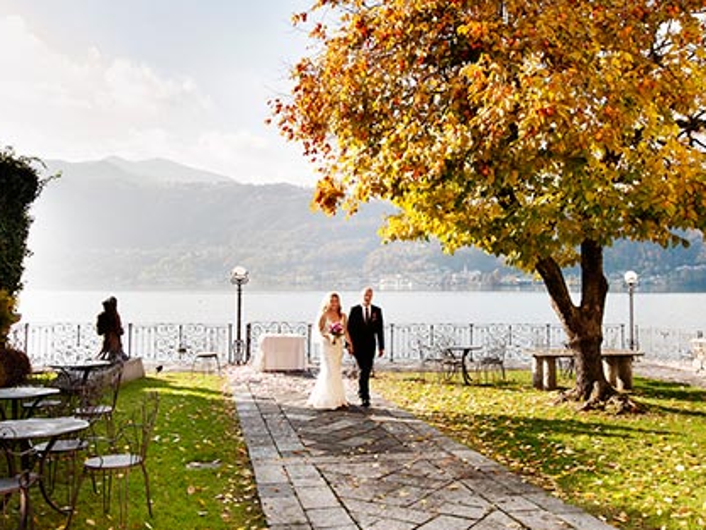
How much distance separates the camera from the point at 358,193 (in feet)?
29.4

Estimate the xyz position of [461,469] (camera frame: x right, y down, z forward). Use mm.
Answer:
(1058, 1984, 6594)

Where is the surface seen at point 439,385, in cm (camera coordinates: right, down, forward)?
(178, 245, 1385)

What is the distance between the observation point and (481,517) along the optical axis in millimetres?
5102

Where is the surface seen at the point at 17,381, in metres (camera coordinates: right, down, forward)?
(-5.59, 1.94, 11.54)

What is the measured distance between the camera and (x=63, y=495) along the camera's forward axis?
5828mm

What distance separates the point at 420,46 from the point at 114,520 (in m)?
6.29

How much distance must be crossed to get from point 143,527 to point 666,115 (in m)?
7.60

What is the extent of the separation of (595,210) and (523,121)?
79.7 inches

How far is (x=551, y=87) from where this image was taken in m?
6.93

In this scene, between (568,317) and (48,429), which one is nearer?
(48,429)

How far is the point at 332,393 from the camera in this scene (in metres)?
10.3

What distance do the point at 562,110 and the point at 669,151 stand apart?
1.85 meters

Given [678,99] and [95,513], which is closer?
[95,513]

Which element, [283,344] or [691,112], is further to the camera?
[283,344]

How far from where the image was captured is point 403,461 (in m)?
6.97

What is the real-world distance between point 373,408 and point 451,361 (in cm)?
384

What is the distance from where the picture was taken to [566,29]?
7759 millimetres

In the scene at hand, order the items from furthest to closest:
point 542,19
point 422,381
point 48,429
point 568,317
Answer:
point 422,381 > point 568,317 > point 542,19 > point 48,429

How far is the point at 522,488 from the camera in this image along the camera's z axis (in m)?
5.90

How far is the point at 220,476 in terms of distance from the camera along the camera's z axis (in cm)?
648

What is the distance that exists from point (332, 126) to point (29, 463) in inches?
223

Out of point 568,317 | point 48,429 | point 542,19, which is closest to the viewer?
point 48,429
